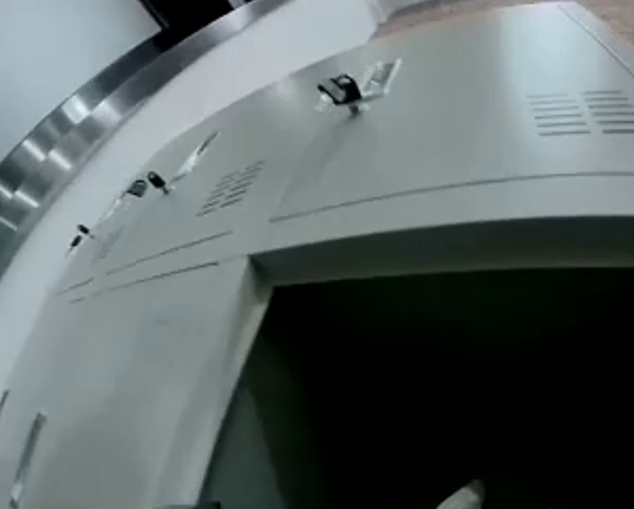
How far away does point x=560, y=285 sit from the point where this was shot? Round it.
13 centimeters

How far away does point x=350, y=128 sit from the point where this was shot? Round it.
28 centimeters

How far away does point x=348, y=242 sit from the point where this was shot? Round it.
18 centimeters

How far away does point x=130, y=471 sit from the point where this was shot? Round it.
15 centimeters

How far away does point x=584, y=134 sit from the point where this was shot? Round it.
15 centimeters

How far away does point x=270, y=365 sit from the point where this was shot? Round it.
21 centimeters

